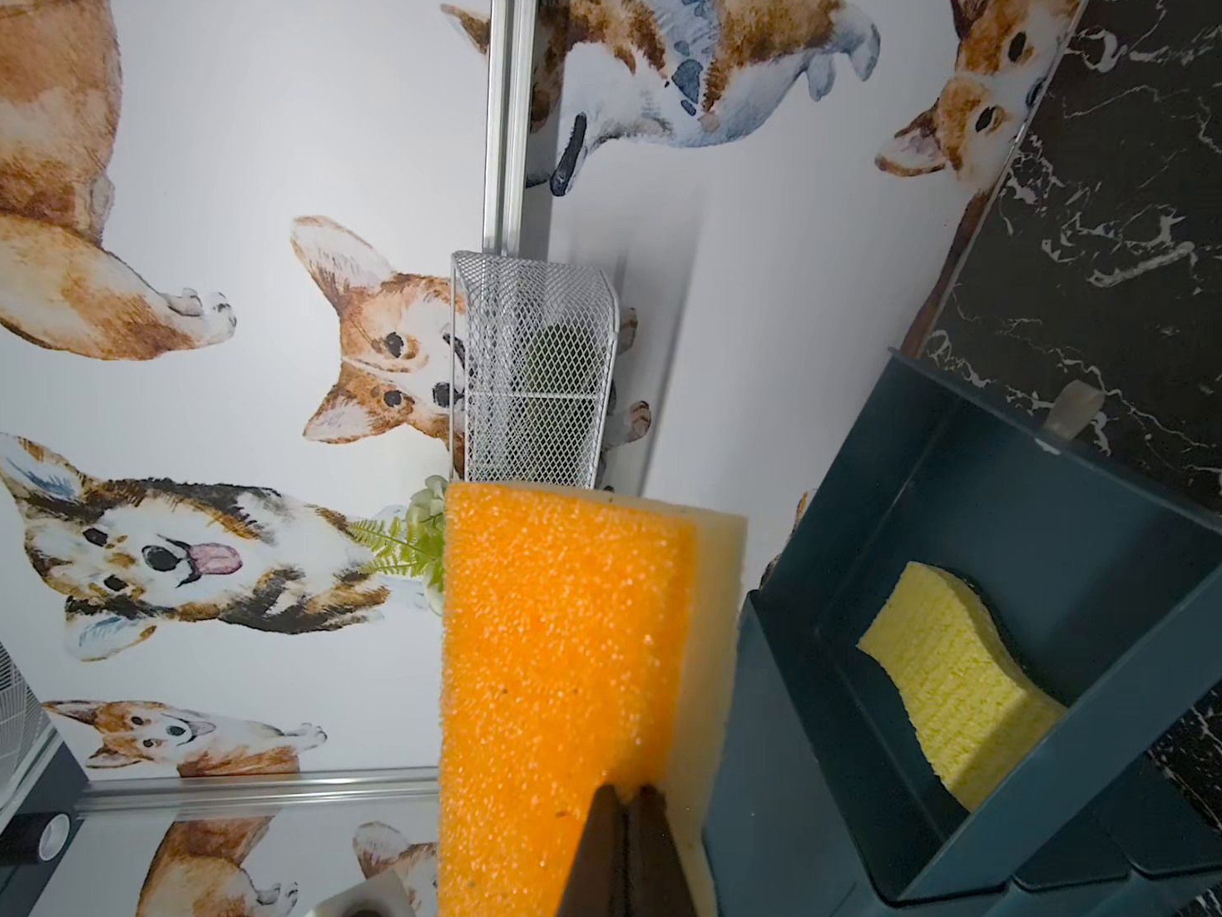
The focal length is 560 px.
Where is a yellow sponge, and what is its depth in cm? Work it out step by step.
Position in the image: (981, 715)
Opposite edges: (907, 713), (1000, 640)
Apparent size = √((1000 − 907)² + (713 − 640)²) = 118 px
True size ≈ 6.1 cm
Depth = focal length × true size / apparent size = 560 × 6.1 / 118 = 28.9 cm
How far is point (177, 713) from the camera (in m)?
0.756
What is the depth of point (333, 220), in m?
0.455
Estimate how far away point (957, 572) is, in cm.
32.4
